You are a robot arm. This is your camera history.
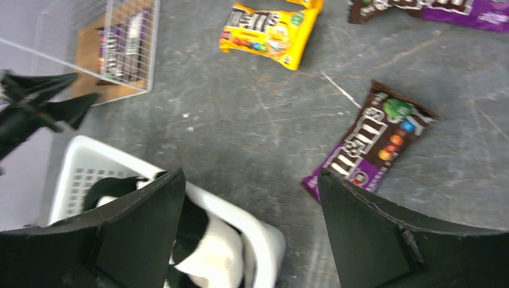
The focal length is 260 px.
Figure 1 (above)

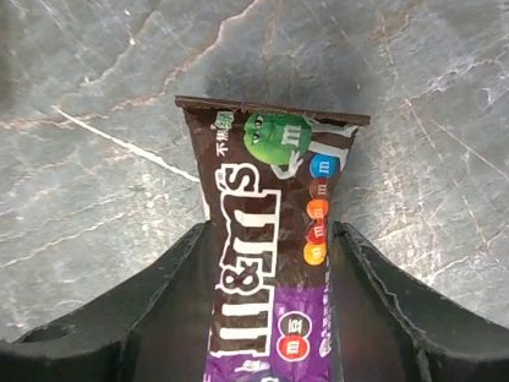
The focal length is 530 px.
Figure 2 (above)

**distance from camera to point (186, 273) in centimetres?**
10.4

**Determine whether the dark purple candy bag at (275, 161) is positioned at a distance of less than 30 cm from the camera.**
yes

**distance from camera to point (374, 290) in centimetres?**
9.3

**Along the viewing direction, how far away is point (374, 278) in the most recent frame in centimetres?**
9.8

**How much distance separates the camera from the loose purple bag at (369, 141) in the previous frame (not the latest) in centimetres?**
22.2

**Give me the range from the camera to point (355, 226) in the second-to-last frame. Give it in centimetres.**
9.5

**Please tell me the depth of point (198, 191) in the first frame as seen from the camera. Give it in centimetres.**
21.1

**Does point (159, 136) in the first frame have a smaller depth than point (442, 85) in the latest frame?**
no

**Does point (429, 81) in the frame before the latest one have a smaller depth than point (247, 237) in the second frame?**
no

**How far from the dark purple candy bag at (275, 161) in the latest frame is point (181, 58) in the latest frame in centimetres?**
5.4

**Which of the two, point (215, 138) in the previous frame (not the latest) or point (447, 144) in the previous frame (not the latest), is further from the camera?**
point (215, 138) in the previous frame (not the latest)

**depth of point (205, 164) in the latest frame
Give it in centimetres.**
17.3

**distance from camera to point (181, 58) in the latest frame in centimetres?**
18.9

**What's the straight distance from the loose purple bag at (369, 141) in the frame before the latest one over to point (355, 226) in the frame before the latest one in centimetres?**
14.4

